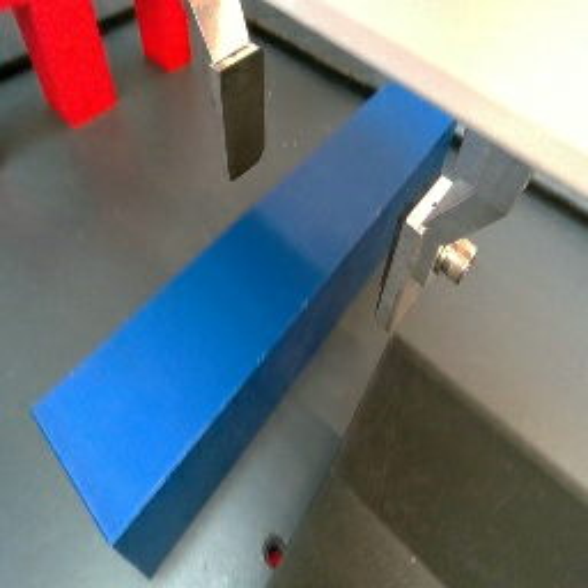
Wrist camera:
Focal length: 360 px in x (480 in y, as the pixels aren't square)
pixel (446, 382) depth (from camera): 10.5 cm
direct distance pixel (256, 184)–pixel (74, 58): 11.4 cm
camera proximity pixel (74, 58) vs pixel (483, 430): pixel (483, 430)
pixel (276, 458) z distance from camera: 12.8 cm
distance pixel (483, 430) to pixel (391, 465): 2.8 cm
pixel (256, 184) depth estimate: 19.8 cm
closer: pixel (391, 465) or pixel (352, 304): pixel (391, 465)
